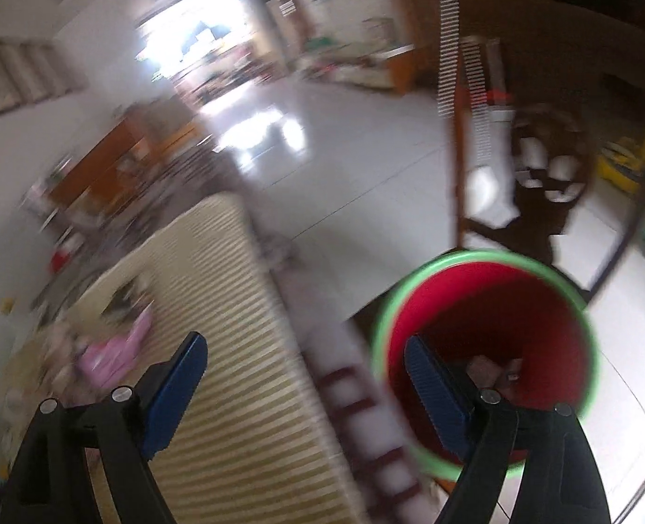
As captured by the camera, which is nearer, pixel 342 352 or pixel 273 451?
pixel 273 451

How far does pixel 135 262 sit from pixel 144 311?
19.4cm

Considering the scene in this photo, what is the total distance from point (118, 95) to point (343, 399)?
3.910 m

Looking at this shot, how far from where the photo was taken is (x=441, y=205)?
1291 mm

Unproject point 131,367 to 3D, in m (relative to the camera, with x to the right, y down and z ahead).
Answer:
(-0.220, 0.123, 0.265)

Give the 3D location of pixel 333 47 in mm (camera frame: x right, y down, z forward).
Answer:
(173, -2614, 2810)

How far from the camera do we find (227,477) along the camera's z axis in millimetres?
168

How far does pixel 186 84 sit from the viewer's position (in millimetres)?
3743

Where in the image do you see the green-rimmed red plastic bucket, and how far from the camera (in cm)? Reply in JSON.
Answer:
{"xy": [483, 302], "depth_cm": 35.4}

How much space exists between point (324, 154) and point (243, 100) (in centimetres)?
281.7

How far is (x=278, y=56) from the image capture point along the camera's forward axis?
397.0 cm

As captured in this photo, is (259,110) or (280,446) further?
(259,110)

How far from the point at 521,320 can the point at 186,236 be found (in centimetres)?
49.8

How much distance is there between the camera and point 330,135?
6.904 ft

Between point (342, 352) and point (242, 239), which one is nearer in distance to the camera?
point (342, 352)

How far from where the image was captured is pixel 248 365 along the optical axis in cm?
22.8

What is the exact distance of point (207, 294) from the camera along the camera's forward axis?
30.0 cm

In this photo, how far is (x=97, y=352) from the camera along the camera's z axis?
0.825 feet
